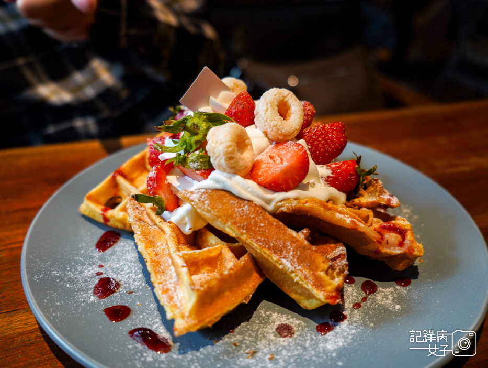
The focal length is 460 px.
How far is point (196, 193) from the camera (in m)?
0.23
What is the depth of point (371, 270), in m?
0.25
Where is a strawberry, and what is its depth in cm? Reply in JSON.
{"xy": [281, 166], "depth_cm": 23.2}
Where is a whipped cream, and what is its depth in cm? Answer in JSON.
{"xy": [245, 186], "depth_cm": 23.5}
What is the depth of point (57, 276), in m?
0.24
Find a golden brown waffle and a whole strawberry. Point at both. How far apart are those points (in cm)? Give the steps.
Golden brown waffle: pixel (274, 247), depth ≈ 22.2 cm
Whole strawberry: pixel (348, 174), depth ≈ 25.6 cm
Difference in the image plane ≈ 5.6 cm
Depth difference = 25.6 − 22.2 = 3.4 cm
Distance = √(difference in the image plane² + depth difference²) = √(5.6² + 3.4²) = 6.6 cm
